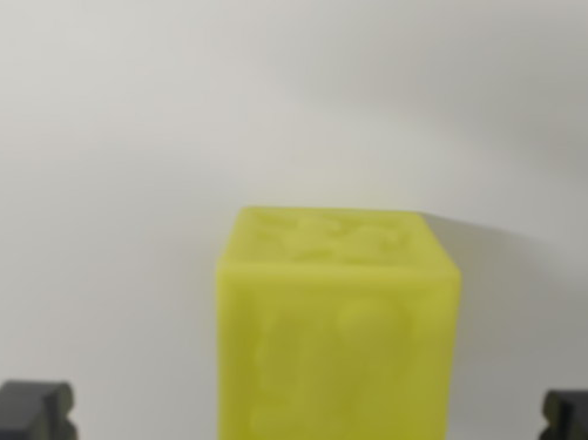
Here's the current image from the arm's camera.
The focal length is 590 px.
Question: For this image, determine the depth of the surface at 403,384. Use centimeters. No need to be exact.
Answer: I'd say 14 cm.

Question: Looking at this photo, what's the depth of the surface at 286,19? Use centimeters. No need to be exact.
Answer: Estimated at 16 cm.

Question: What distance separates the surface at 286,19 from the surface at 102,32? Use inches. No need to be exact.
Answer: The distance is about 2 in.

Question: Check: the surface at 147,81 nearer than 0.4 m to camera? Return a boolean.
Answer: True

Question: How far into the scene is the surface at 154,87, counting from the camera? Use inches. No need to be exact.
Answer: Around 7 in.

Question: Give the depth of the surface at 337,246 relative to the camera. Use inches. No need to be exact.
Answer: I'd say 6 in.

